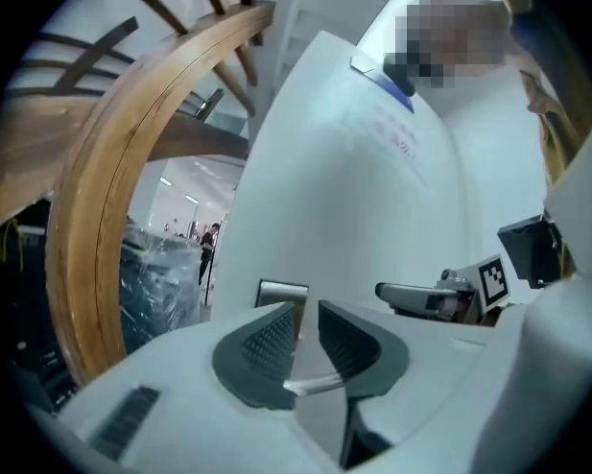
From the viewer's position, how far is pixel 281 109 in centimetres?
19.9

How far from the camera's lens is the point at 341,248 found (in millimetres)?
220

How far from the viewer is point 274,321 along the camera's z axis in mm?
83

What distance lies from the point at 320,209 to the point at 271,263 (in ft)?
0.35

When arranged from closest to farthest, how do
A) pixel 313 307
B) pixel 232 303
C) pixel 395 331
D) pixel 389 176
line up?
pixel 395 331
pixel 232 303
pixel 313 307
pixel 389 176

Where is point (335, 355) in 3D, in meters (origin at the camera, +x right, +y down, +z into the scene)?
(0.026, 0.079, 0.079)

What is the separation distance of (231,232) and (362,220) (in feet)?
0.67

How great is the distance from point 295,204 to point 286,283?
0.364 feet

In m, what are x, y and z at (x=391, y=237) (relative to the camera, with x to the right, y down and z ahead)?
(0.187, 0.002, 0.252)

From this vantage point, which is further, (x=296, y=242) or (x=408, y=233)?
(x=408, y=233)

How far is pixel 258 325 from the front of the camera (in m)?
0.07

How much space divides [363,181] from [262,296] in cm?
24.8

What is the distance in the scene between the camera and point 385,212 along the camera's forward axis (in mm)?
249

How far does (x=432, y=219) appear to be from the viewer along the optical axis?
0.30 metres

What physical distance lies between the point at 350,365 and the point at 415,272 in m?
0.32

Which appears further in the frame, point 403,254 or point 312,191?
point 403,254

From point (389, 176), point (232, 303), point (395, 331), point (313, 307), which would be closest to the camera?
point (395, 331)

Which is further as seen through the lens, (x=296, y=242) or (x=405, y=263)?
(x=405, y=263)

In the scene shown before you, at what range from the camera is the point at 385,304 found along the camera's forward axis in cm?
24.5

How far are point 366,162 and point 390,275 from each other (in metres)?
0.23

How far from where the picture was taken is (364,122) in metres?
0.25

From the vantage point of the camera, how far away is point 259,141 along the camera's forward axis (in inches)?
7.47

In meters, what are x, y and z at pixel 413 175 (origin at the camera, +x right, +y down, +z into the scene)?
(0.291, -0.154, 0.284)
